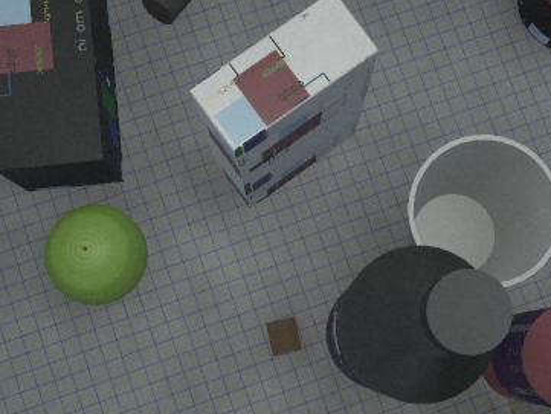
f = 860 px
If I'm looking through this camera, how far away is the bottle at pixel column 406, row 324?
Around 346 millimeters

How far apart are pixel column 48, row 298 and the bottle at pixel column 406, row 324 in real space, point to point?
Around 330 millimeters

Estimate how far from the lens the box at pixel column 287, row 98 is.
Around 443 millimeters

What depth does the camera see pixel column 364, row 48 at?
Around 447 millimeters

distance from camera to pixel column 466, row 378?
Around 389 millimeters

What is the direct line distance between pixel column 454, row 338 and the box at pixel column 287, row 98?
Around 188 millimeters

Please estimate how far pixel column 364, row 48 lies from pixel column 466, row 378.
Around 175 millimeters

